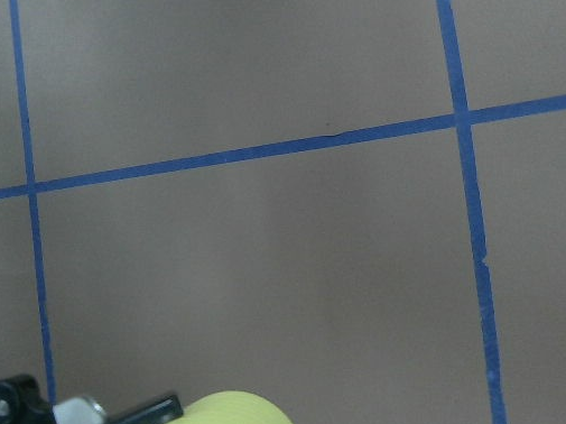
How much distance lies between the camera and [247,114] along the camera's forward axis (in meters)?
0.428

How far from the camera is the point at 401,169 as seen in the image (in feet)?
1.284

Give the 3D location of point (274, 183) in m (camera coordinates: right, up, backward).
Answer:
(-0.007, 0.023, -0.423)

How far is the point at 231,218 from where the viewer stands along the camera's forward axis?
1.428 ft

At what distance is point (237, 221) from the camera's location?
1.422 feet

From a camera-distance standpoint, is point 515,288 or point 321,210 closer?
point 515,288

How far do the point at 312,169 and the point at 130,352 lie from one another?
0.773 ft

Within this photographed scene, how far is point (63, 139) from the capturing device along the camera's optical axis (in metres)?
0.486

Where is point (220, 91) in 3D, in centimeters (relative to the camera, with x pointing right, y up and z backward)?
(-5.3, 10.2, -43.4)

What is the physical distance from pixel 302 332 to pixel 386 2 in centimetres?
26.5

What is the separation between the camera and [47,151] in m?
0.492

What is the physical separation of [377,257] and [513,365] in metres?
0.119

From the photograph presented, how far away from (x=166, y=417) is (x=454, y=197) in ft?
0.912

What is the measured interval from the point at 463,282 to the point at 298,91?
19.1 centimetres

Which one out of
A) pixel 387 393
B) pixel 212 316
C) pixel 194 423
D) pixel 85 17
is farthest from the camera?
pixel 85 17

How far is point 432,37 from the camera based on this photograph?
382mm

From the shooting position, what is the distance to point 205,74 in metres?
0.438

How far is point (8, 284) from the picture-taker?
510mm

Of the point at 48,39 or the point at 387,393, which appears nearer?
the point at 387,393

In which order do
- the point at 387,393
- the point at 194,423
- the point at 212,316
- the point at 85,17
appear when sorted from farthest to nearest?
the point at 85,17, the point at 212,316, the point at 387,393, the point at 194,423

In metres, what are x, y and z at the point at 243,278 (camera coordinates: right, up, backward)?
(-0.033, -0.056, -0.433)

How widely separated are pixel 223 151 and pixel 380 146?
0.131 m

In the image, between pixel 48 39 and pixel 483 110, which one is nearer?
pixel 483 110
